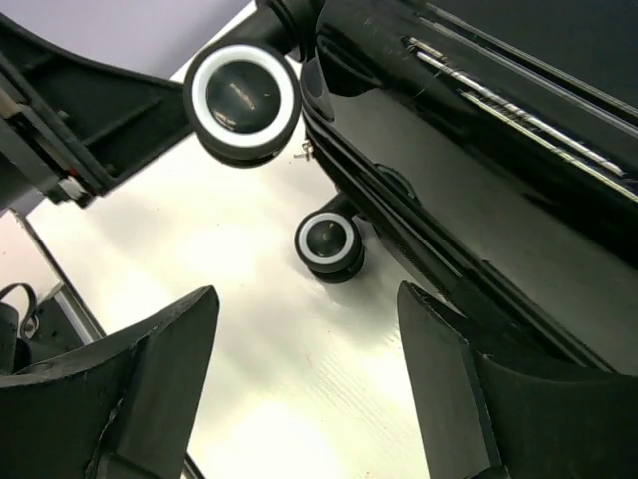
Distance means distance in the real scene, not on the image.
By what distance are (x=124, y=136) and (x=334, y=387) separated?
0.236 m

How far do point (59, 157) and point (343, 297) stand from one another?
0.237 metres

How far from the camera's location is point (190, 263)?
0.414m

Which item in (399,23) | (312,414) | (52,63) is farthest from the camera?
(312,414)

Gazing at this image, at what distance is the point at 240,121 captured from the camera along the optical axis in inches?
6.33

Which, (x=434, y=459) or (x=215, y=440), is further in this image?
(x=215, y=440)

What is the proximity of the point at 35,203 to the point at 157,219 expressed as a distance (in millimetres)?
228

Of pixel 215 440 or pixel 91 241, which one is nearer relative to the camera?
pixel 215 440

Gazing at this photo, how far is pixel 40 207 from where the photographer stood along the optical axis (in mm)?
529

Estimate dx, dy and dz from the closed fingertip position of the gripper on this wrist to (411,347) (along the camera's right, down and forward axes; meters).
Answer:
(0.035, 0.016, -0.017)

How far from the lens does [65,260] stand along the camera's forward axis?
469 millimetres

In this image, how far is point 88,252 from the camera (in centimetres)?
46.4

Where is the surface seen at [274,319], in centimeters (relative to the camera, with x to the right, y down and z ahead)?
(-4.2, 7.0, 35.9)

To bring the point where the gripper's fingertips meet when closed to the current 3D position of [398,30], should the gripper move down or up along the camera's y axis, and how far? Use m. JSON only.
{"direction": "up", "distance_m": 0.099}

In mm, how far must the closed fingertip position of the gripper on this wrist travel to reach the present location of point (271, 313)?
222

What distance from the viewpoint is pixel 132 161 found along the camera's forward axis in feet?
0.672

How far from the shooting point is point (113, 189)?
0.644ft

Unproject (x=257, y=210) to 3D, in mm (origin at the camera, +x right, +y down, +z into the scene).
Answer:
(-67, -34, 420)

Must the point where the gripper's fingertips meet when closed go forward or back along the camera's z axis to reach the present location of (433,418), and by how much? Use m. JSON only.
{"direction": "back", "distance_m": 0.043}

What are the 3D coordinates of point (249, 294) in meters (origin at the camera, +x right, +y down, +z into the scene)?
(-0.068, 0.050, 0.378)

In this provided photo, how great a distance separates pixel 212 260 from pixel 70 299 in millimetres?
178

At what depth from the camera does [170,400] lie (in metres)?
0.103

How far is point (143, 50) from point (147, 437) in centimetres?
61.0

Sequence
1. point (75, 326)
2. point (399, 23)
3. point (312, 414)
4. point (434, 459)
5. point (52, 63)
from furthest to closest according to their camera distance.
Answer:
point (75, 326) → point (312, 414) → point (52, 63) → point (399, 23) → point (434, 459)

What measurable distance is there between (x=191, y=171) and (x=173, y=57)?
9.52 inches

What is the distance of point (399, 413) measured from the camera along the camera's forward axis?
0.296 metres
